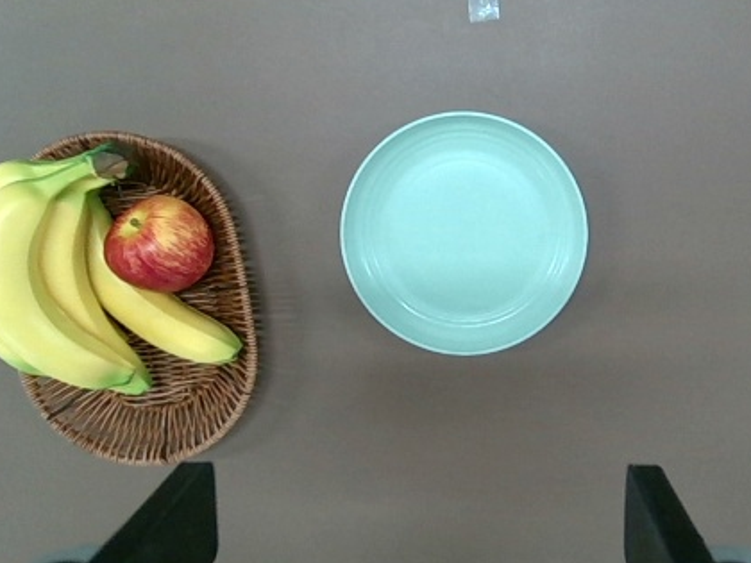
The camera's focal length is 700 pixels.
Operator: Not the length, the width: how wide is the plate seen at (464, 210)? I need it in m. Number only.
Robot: 0.197
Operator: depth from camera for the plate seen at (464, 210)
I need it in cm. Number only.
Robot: 57.1
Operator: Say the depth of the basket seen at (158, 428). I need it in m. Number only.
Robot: 0.591
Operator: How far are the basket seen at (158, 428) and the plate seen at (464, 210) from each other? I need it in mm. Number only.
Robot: 323
